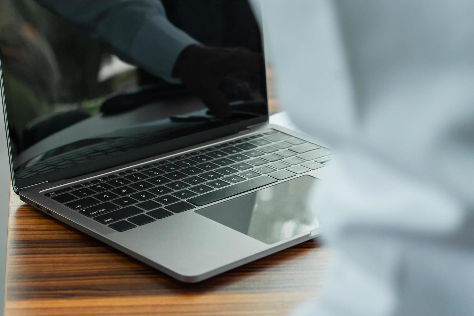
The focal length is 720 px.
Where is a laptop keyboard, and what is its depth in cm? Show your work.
Position in the image: (191, 179)
Opposite edges: (47, 196), (326, 149)
Span in the image = sqrt((326 - 47)^2 + (196 - 149)^2) = 283 px
Actual span: about 25.1 cm
Distance = focal length * actual span / span in the image = 720 * 25.1 / 283 = 63.9 cm
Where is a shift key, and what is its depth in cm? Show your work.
Position in the image: (118, 215)
Opposite edges: (96, 220), (143, 210)
Span in the image = sqrt((143 - 96)^2 + (220 - 210)^2) = 48 px
Actual span: about 3.8 cm
Distance = focal length * actual span / span in the image = 720 * 3.8 / 48 = 57.0 cm
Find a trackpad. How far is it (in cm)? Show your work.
Position in the image: (270, 211)
Opposite edges: (196, 212), (310, 204)
Span in the image = sqrt((310 - 196)^2 + (212 - 204)^2) = 114 px
Actual span: about 9.0 cm
Distance = focal length * actual span / span in the image = 720 * 9.0 / 114 = 56.8 cm
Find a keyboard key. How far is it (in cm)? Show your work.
Position in the image: (231, 190)
Opposite edges: (187, 201), (288, 171)
Span in the image = sqrt((288 - 187)^2 + (201 - 171)^2) = 105 px
Actual span: about 8.9 cm
Distance = focal length * actual span / span in the image = 720 * 8.9 / 105 = 61.0 cm
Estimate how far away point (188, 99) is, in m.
0.728
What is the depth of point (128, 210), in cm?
57.4
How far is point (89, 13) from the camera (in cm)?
64.9
